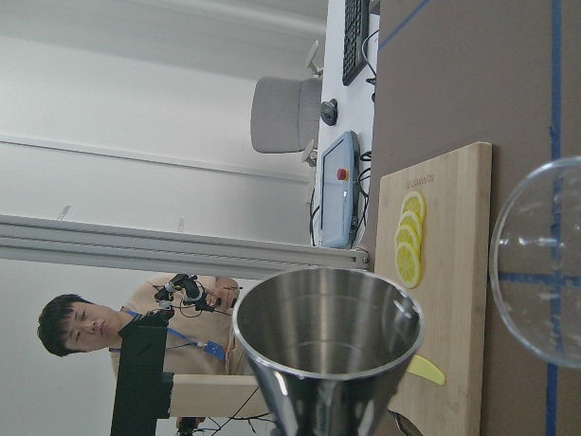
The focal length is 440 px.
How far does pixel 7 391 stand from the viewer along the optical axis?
7.397 ft

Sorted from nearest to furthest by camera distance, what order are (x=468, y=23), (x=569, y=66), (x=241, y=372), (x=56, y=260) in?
(x=569, y=66) → (x=468, y=23) → (x=56, y=260) → (x=241, y=372)

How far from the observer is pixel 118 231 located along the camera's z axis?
2.109 ft

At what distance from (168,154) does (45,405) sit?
1.490 metres

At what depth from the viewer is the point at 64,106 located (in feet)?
8.201

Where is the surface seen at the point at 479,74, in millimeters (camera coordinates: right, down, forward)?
(215, -164, 503)

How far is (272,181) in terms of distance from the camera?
8.983 feet

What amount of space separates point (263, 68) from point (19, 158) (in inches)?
59.57

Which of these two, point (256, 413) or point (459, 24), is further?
point (256, 413)

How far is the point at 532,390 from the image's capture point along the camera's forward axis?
0.384 m

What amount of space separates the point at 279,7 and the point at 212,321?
1.766m

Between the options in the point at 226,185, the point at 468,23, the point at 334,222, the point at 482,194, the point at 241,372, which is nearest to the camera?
the point at 482,194

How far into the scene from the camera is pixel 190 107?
266.8 centimetres

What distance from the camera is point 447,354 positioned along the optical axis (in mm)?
479

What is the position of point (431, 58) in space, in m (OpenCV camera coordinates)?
(0.196, -0.222, 0.611)

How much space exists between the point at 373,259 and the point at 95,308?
1.391m

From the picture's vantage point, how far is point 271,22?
8.200ft

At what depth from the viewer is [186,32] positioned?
2.708 m

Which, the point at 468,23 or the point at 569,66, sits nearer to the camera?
the point at 569,66

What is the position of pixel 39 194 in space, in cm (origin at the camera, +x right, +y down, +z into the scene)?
(-137.7, -12.7, 241.0)

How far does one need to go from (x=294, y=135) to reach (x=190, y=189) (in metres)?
0.737

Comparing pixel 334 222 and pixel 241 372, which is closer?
pixel 334 222

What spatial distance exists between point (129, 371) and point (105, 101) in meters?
1.845
